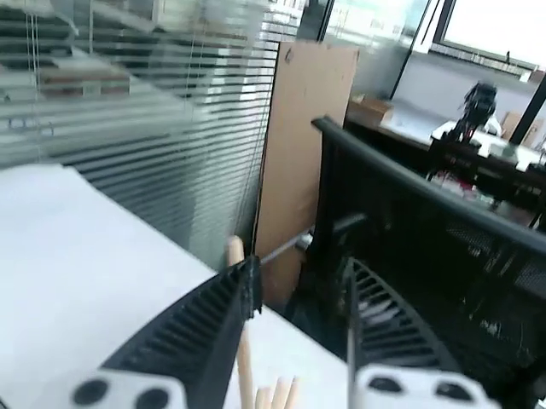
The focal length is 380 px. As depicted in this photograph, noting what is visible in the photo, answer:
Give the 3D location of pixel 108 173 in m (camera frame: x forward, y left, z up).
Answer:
(0.774, 0.343, 0.063)

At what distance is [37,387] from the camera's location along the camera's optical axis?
32.7cm

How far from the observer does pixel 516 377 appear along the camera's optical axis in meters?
0.55

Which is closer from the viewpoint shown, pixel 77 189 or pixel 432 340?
pixel 432 340

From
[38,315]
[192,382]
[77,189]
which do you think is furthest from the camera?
[77,189]

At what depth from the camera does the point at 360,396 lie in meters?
0.07

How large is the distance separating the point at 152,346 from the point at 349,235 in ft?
1.94

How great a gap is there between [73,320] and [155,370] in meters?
0.37

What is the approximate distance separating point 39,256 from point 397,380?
0.48m

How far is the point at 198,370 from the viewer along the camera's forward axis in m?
0.08

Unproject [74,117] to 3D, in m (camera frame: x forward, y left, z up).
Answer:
(0.679, 0.361, 0.154)

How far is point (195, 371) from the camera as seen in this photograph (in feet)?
0.27

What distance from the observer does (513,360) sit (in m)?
0.55

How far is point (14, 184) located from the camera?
55.6 centimetres

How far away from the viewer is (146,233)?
1.749 ft

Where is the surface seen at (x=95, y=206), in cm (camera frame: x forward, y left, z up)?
(55.8, 26.6, -0.3)

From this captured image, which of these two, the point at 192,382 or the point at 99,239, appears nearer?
the point at 192,382

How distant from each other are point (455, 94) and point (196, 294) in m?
2.23

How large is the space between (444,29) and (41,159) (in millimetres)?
1994

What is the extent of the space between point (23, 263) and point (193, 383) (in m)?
0.45

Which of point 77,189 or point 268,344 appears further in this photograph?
point 77,189

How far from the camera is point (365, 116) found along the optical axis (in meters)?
1.69

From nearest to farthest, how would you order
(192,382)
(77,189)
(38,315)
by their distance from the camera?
1. (192,382)
2. (38,315)
3. (77,189)
